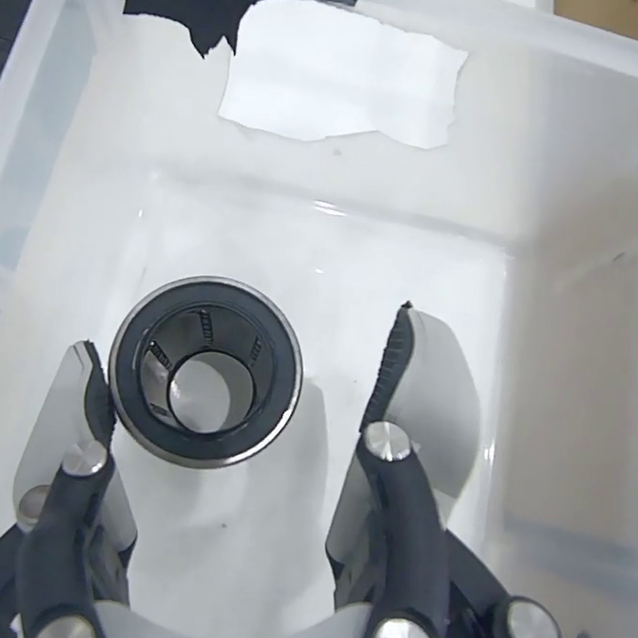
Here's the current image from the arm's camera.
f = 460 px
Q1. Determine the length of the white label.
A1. 7.1 centimetres

